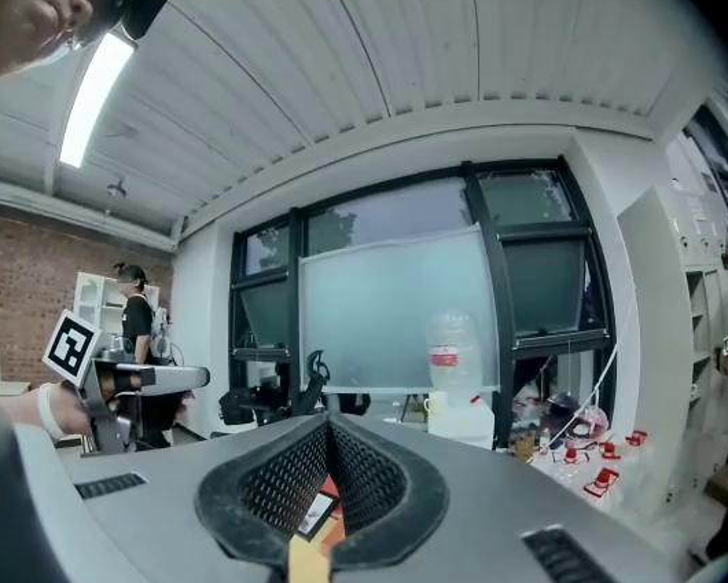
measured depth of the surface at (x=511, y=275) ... 1.4 m
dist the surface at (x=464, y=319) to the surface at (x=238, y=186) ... 2.4 m
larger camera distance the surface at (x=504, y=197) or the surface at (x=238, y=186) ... the surface at (x=238, y=186)
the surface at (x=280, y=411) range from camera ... 1.7 m
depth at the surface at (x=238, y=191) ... 1.9 m
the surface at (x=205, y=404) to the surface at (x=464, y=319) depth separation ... 0.7 m
